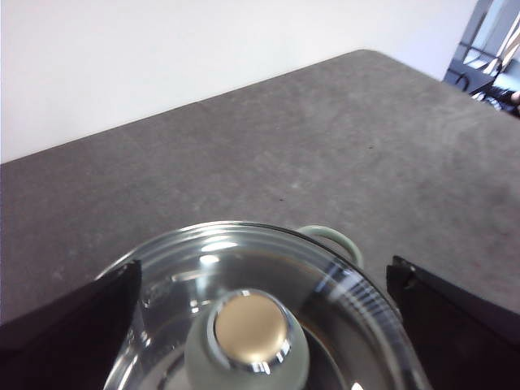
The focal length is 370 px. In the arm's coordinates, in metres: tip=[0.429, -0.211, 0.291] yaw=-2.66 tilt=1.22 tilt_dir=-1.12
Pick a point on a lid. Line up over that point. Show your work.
Lid: at (296, 280)
Going straight down, the gripper lands at: (254, 372)
Gap right in the image ≈ 0.038 m
Gap up in the image ≈ 0.107 m
Image right, in the arm's axes = (cos(yaw), sin(yaw)) = (cos(-2.66), sin(-2.66)) = (-0.886, -0.463)
Image up, in the arm's axes = (-sin(yaw), cos(yaw)) = (0.463, -0.886)
Move = gap right × image right + gap up × image up = 0.038 × (-0.886, -0.463) + 0.107 × (0.463, -0.886) = (0.016, -0.112) m
Goal = tip + move = (0.429, -0.211) + (0.016, -0.112) = (0.445, -0.323) m
Length of the move = √(0.016² + (-0.112)²) = 0.113 m
Already lined up (within 0.02 m)? 0.113 ≥ 0.02, so no
